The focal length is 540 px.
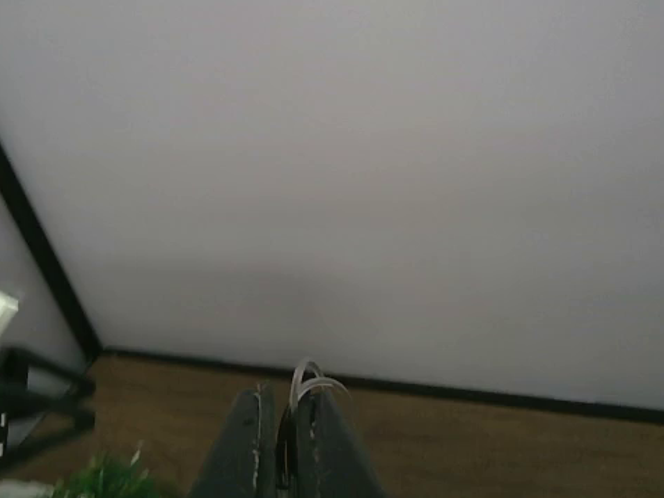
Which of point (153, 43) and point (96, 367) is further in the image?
point (96, 367)

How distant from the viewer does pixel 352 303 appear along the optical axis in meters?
0.82

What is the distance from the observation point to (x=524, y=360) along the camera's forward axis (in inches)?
30.82

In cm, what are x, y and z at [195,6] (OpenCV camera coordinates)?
(-16.3, -29.1, 62.9)

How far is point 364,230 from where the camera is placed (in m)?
0.74

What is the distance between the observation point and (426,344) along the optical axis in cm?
82.0

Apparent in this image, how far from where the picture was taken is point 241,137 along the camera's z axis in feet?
2.34

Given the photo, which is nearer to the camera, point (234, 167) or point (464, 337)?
point (234, 167)

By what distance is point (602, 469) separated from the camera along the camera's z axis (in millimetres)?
680

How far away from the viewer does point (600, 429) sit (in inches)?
28.65

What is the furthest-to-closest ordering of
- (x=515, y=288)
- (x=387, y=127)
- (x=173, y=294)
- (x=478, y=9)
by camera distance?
1. (x=173, y=294)
2. (x=515, y=288)
3. (x=387, y=127)
4. (x=478, y=9)

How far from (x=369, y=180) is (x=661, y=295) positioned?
0.37 m

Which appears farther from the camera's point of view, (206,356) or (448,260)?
(206,356)

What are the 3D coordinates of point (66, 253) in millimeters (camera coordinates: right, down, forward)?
(-485, 9, 961)

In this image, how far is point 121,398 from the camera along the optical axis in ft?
3.04

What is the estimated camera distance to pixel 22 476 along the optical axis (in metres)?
0.81

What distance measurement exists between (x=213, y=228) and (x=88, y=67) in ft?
0.94

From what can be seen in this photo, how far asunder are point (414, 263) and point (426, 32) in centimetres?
30.2

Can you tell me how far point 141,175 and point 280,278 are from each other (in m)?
0.26

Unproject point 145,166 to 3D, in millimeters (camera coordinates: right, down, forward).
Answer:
(-278, -123, 789)

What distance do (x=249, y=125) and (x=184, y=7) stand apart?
0.533 ft

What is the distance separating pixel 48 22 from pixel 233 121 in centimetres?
29.0

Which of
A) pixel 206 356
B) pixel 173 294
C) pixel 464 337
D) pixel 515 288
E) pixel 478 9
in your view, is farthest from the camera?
pixel 206 356
